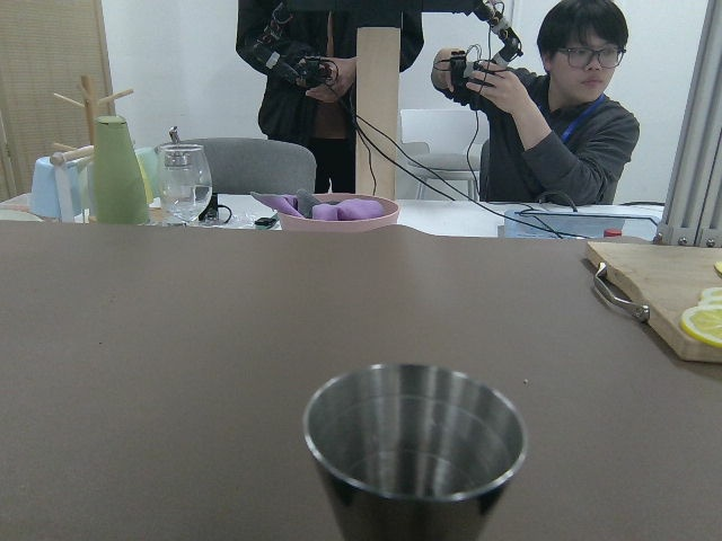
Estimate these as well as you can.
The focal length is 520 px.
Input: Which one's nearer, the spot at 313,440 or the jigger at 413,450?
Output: the spot at 313,440
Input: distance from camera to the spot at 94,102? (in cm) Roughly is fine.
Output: around 103 cm
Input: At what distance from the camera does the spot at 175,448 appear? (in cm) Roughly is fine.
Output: around 28 cm
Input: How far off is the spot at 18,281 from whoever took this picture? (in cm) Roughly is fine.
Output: around 50 cm
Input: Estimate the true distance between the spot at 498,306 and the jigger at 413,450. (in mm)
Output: around 341 mm
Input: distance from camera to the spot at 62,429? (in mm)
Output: around 290 mm
